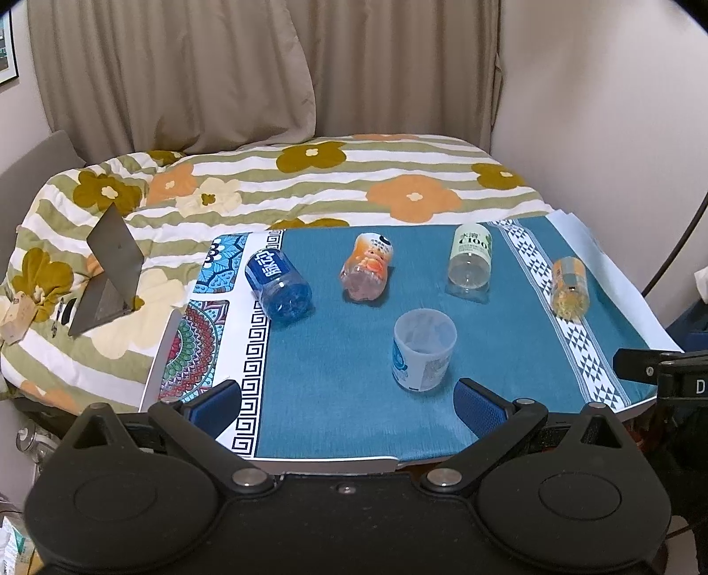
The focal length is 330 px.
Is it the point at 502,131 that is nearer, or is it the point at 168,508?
the point at 168,508

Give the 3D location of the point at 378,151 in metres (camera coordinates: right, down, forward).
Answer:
(0.121, -0.608, 1.197)

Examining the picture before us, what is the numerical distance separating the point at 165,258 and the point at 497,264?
86.3 cm

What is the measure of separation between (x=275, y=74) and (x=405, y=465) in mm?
1492

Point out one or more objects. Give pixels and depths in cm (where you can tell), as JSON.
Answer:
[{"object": "cup", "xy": [423, 350]}, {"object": "blue cloth", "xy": [336, 354], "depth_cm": 39.8}]

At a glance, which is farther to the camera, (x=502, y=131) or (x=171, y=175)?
(x=502, y=131)

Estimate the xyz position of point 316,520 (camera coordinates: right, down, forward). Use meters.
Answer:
(-0.006, 0.038, 0.050)

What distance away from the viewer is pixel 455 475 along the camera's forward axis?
0.198 ft

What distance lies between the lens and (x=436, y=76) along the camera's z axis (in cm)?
128.4

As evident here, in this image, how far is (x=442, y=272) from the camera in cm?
49.1

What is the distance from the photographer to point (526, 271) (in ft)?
1.61

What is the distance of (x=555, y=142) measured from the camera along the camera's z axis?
3.241 ft

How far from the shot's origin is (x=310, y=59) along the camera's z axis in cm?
115.7

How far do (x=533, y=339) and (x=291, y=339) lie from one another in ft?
1.07

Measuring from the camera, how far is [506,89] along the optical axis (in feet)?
3.85

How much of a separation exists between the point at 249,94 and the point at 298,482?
5.203ft

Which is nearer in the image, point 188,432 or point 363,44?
point 188,432

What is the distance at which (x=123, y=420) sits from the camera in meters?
0.08
